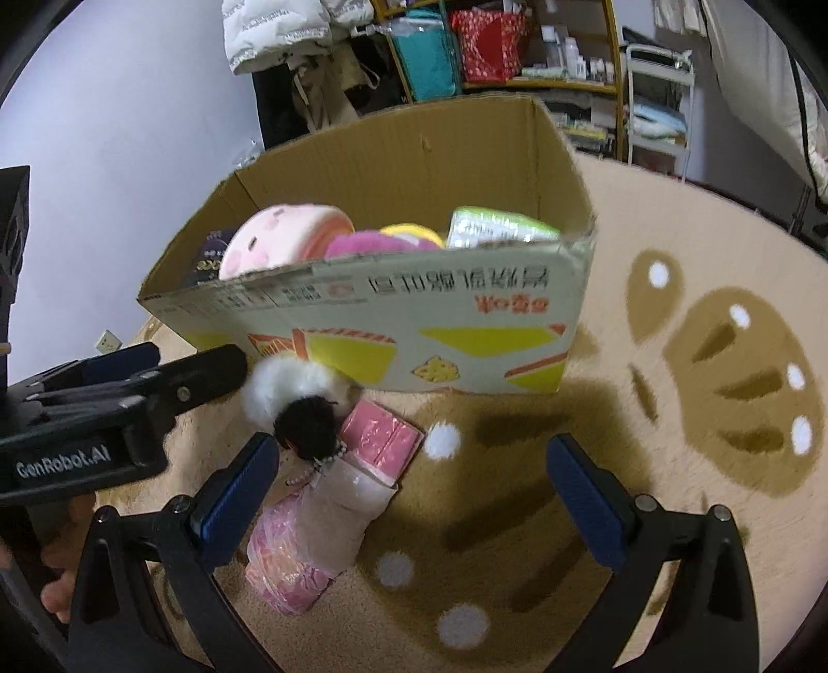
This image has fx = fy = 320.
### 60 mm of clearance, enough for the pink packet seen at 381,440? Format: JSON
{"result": true}

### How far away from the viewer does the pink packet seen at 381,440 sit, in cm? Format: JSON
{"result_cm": 15}

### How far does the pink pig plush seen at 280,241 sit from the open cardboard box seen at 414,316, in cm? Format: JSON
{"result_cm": 8}

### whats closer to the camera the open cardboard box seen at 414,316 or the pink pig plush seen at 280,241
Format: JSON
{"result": "open cardboard box"}

